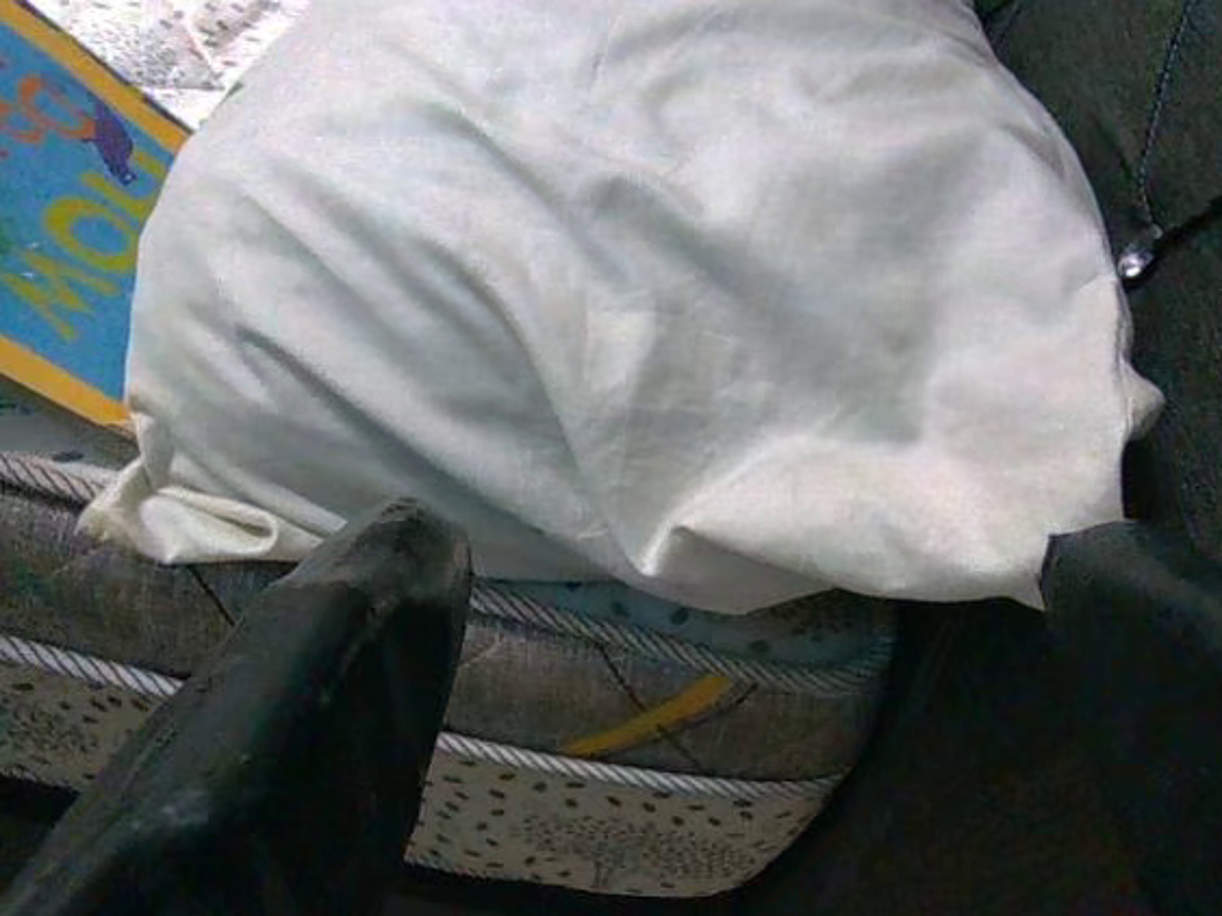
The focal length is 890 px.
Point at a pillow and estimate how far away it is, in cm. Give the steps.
Position in the image: (721, 302)
Opposite edges: (135, 306), (1123, 306)
Size in pixels = 1123 - 135 = 988 px
Actual size ≈ 29.9 cm
Distance = focal length * actual size / size in pixels = 890 * 29.9 / 988 = 26.9 cm
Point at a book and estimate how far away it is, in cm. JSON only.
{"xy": [90, 150], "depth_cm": 33.2}
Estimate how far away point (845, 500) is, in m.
0.232
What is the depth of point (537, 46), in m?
0.280
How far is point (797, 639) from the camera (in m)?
0.347
